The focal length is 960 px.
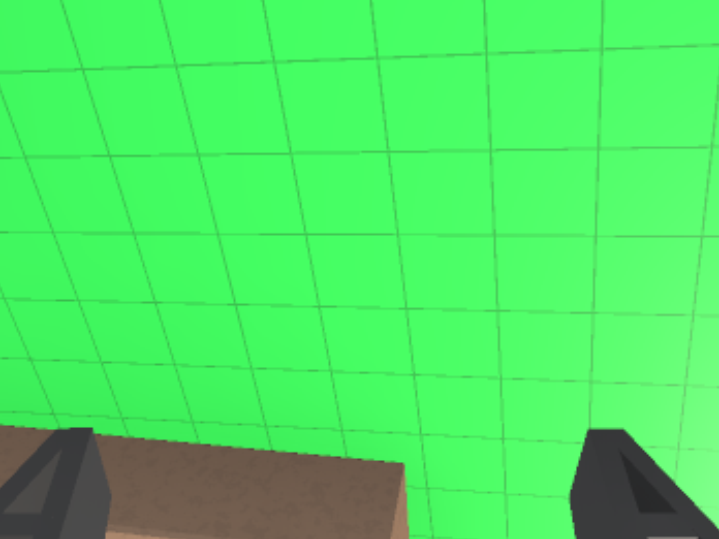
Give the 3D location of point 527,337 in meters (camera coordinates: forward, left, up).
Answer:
(0.144, -0.025, -0.010)

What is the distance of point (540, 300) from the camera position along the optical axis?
13.9 centimetres

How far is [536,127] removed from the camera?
0.122 metres

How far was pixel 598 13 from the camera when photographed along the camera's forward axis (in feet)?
0.368

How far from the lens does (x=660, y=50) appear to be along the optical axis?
114mm

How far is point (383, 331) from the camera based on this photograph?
148 mm

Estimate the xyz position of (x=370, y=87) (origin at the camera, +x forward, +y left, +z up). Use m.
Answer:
(0.123, -0.001, 0.023)

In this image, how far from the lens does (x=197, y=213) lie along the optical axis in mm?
141

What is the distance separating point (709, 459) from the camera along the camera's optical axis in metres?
0.152

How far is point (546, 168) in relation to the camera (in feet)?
0.413

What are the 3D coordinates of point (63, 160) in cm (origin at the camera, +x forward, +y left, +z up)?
(13.9, 4.3, 1.6)

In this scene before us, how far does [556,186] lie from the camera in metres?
0.127
